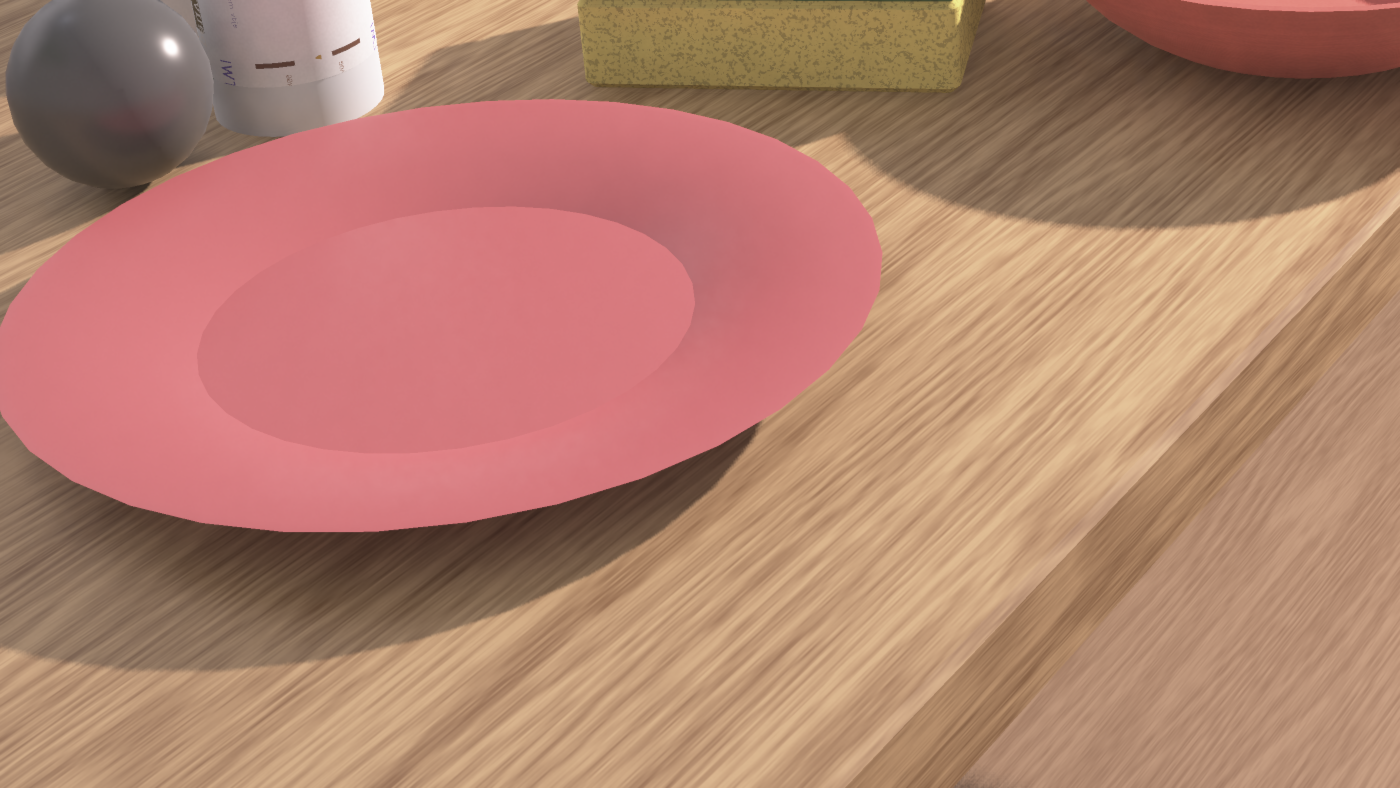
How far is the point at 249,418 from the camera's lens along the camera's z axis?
472 mm

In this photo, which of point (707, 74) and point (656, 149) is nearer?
point (656, 149)

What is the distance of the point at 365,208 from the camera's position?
55.3cm

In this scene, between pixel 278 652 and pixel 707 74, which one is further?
pixel 707 74

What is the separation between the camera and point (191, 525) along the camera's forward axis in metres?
0.445

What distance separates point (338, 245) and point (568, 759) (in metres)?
0.207

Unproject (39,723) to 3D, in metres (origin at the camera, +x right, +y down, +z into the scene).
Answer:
(-0.120, 0.060, 0.393)

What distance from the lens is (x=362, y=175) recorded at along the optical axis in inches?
22.07

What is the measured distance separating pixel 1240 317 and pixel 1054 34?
172 mm

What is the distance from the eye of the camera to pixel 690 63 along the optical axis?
0.612m

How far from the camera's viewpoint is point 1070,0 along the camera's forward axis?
0.652 metres

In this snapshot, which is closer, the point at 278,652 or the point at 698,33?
the point at 278,652

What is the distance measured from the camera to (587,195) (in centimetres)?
54.9

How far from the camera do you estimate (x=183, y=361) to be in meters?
0.494

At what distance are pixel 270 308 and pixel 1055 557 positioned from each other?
0.204 metres

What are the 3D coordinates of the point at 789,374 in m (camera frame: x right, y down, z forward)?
(0.019, -0.004, 0.451)

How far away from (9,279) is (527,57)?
0.570 ft
